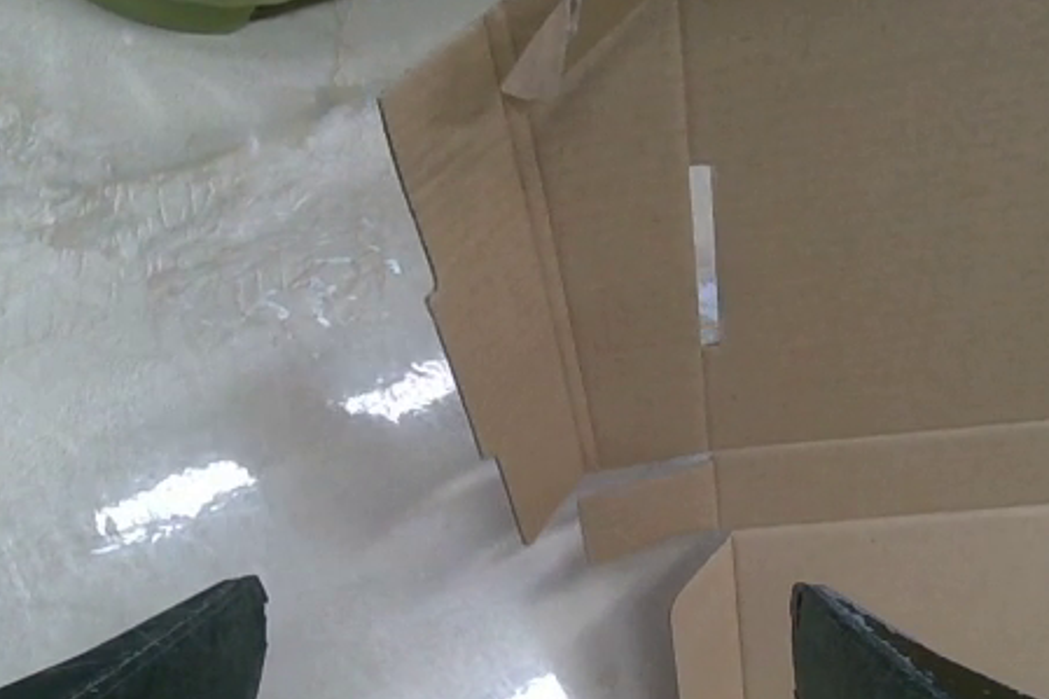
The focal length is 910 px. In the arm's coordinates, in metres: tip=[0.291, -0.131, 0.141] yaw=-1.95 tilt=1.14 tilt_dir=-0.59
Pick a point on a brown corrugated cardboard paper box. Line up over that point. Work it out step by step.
Brown corrugated cardboard paper box: pixel (991, 396)
Where the gripper would land: (350, 635)
Gap right in the image ≈ 0.131 m
Gap up in the image ≈ 0.057 m
Image right, in the arm's axes = (cos(yaw), sin(yaw)) = (cos(-1.95), sin(-1.95)) = (-0.370, -0.929)
Image up, in the arm's axes = (-sin(yaw), cos(yaw)) = (0.929, -0.370)
Move = gap right × image right + gap up × image up = 0.131 × (-0.370, -0.929) + 0.057 × (0.929, -0.370) = (0.004, -0.143) m
Target = tip + move = (0.291, -0.131) + (0.004, -0.143) = (0.295, -0.274) m
Length of the move = √(0.004² + (-0.143)²) = 0.143 m
Lined up already (within 0.02 m)? 0.143 ≥ 0.02, so no
